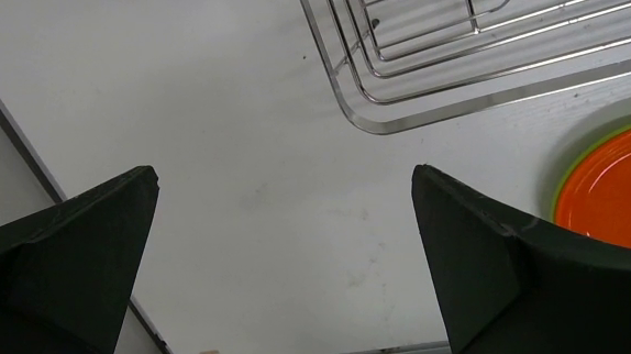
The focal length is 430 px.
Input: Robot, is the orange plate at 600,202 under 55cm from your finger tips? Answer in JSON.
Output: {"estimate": true}
